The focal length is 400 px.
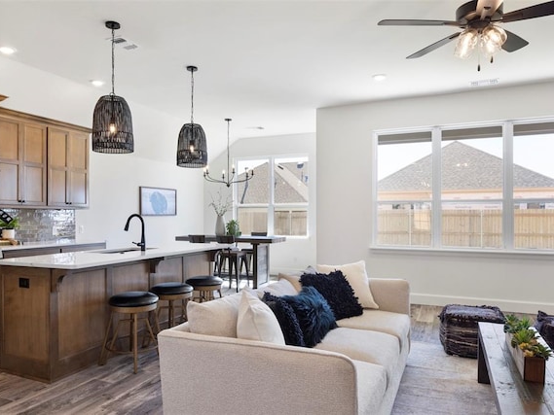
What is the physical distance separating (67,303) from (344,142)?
4.29 metres

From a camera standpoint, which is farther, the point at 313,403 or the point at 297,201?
the point at 297,201

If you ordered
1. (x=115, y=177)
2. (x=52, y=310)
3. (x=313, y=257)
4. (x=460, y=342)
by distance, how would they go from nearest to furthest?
(x=52, y=310) < (x=460, y=342) < (x=115, y=177) < (x=313, y=257)

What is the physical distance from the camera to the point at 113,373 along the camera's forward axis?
10.4 ft

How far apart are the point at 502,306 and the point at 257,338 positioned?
14.9 feet

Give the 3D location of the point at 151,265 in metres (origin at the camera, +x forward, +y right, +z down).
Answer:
(3.98, -1.24, 0.58)

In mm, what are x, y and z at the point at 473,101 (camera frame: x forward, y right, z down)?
(5425, 2633, -1421)

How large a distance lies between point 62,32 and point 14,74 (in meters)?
1.26

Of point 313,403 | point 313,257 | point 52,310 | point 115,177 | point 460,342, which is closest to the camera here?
point 313,403

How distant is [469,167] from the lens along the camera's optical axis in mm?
5523

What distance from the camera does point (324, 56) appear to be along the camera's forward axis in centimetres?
419

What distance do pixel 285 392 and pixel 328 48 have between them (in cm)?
330

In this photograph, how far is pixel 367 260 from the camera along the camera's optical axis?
19.4 feet

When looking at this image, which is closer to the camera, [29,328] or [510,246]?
[29,328]

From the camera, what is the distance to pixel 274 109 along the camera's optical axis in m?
6.32

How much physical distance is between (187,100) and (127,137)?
7.81 ft

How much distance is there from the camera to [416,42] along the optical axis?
12.6ft

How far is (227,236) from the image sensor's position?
20.7 feet

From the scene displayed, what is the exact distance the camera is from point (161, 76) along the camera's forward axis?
4762mm

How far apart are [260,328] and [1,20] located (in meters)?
3.44

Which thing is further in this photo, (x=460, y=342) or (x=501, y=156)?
(x=501, y=156)

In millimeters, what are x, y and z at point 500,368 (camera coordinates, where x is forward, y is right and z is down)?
(2296, 1268, 915)

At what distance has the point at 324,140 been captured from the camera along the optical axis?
20.2 feet
